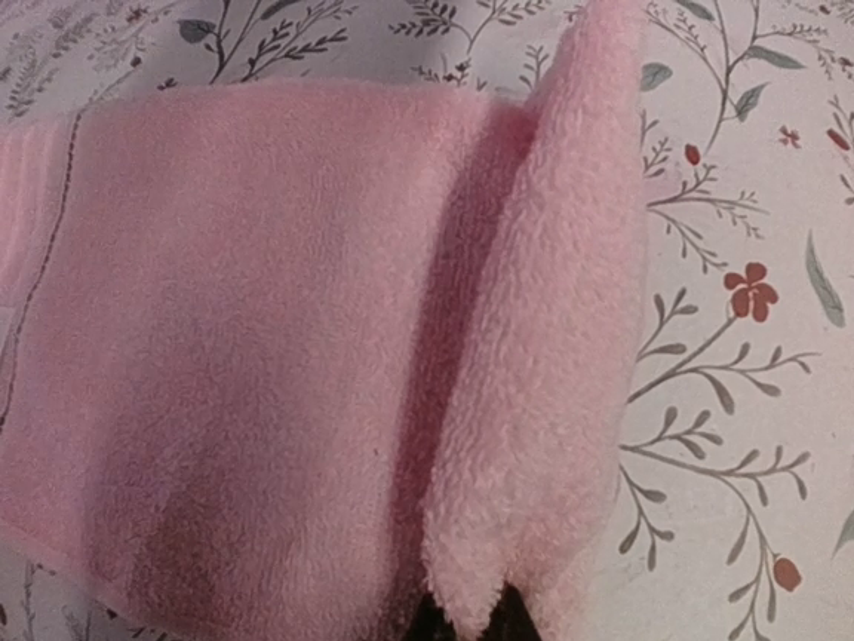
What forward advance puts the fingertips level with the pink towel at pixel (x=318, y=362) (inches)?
I'd say 1.3 inches.
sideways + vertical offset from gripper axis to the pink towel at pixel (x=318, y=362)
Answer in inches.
It's 1.3 inches left and 1.5 inches up.
